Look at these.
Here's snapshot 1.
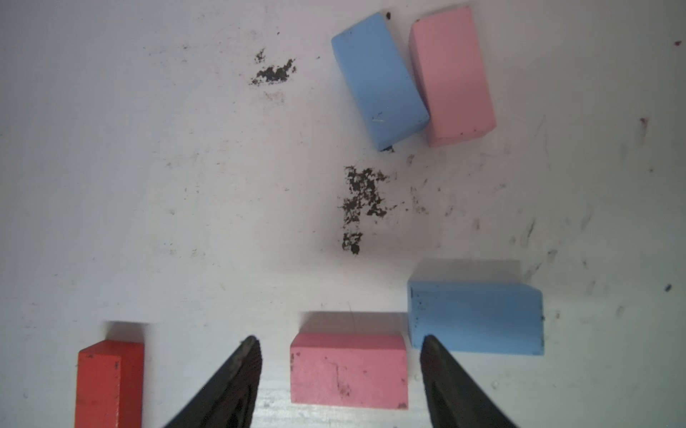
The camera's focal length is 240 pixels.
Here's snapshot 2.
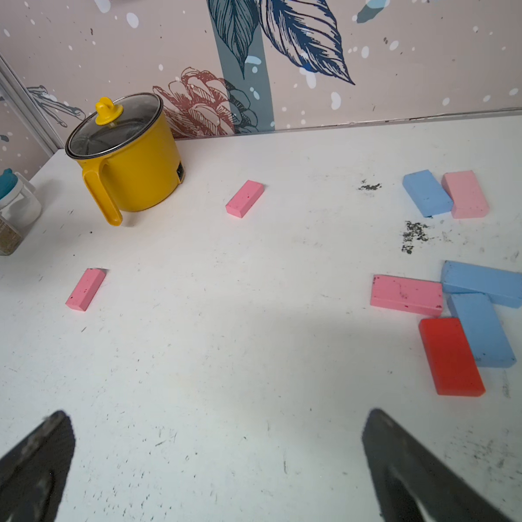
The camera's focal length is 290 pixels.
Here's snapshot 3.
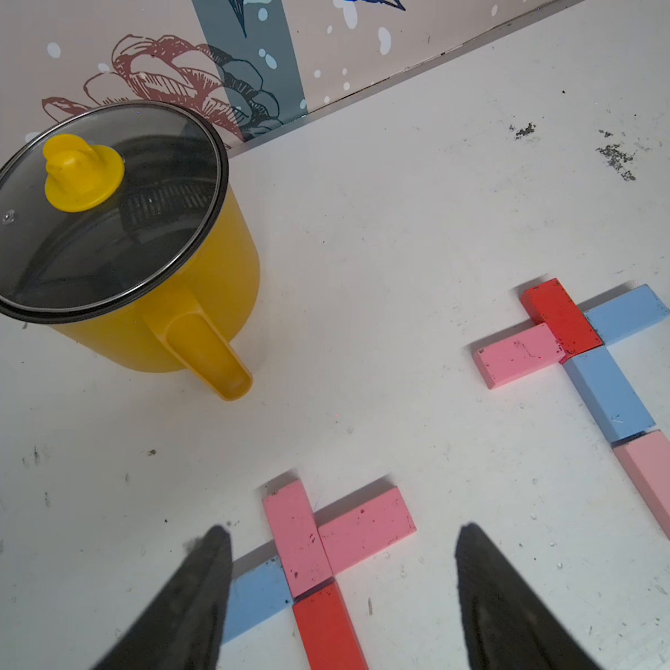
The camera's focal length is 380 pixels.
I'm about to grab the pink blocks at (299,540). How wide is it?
0.029 metres

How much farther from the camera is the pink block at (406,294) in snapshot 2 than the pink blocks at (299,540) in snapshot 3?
0.043 metres

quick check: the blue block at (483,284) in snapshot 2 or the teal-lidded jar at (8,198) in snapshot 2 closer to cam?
the blue block

